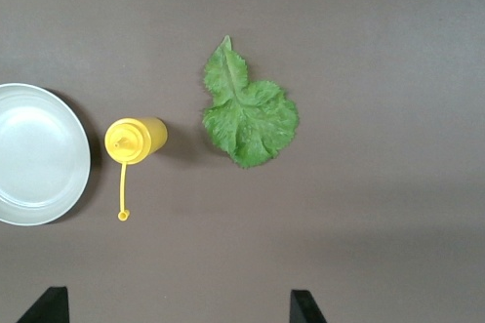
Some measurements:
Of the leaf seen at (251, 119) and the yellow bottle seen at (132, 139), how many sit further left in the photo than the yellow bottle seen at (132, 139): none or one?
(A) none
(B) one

A

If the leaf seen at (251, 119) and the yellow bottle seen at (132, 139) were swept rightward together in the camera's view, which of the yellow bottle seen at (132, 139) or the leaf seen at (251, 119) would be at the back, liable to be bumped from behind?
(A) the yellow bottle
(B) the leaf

A

